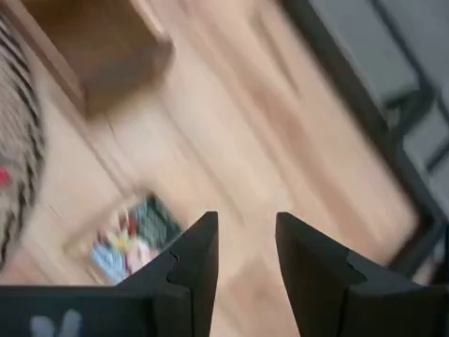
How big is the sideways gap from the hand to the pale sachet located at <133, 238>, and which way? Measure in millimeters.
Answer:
Left: 81 mm.
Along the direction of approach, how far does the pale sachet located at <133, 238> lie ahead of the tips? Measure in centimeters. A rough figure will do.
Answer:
12 cm.
